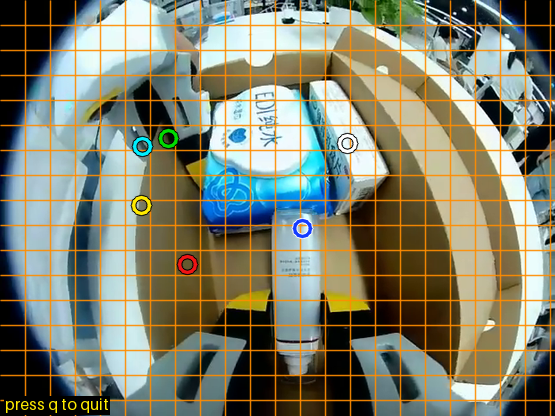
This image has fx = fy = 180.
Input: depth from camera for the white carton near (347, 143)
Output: That's 115 millimeters.
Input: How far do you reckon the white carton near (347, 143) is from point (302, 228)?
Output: That's roughly 66 millimeters.
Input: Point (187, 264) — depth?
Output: Maybe 114 millimeters.
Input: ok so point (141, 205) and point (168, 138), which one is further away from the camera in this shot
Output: The more distant is point (168, 138).
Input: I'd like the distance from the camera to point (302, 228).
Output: Depth: 106 millimeters.
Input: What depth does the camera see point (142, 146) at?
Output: Point (142, 146) sits about 107 millimeters away.
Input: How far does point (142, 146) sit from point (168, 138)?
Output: It comes to 28 millimeters.
